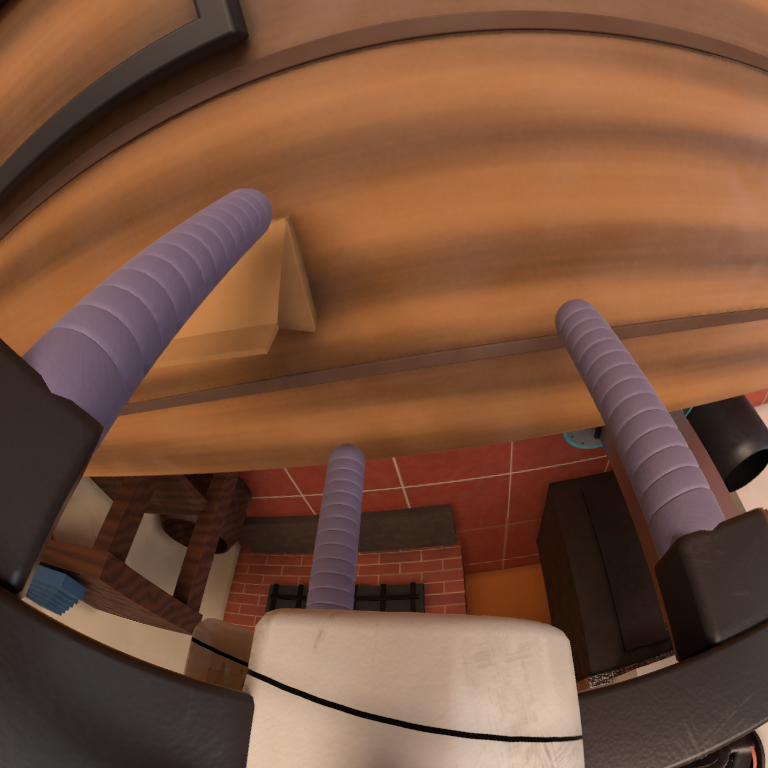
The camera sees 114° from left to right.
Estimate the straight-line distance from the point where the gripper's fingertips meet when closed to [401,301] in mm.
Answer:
29

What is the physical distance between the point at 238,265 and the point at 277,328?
0.107ft

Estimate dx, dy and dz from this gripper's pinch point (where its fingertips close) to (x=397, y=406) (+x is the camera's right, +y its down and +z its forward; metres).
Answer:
(0.004, 0.029, 0.062)

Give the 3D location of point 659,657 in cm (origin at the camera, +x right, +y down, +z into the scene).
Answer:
(98.9, 98.2, 88.0)

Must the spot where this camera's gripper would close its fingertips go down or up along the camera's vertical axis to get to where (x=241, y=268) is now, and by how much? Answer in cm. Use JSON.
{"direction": "up", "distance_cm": 2.4}

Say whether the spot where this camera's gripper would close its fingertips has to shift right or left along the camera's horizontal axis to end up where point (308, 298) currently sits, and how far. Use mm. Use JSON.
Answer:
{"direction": "left", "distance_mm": 35}

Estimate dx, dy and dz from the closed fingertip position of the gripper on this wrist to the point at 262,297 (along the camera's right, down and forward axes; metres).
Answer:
(-0.044, -0.012, -0.017)

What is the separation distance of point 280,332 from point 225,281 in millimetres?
28

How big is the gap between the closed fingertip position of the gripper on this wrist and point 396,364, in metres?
0.042

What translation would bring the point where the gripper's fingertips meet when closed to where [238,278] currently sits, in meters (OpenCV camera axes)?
(-0.055, -0.020, -0.013)

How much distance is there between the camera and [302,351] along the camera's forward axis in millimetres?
181

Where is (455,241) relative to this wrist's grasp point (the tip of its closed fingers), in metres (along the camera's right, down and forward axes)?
(0.025, -0.039, 0.004)

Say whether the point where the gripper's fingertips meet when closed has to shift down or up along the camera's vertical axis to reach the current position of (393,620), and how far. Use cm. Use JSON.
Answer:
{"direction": "down", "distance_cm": 4.3}

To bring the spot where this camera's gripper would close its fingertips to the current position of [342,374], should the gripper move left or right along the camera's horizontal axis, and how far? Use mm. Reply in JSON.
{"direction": "left", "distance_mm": 24}

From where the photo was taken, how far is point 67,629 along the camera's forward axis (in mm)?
21

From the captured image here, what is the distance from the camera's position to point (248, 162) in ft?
0.405

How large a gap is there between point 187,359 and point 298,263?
58mm

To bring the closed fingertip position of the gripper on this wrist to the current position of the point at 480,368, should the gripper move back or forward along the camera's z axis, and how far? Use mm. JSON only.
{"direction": "forward", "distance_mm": 44}

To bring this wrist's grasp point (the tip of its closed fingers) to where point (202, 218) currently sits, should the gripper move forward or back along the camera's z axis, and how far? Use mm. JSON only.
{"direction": "back", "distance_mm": 66}

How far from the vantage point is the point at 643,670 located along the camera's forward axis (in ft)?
2.395
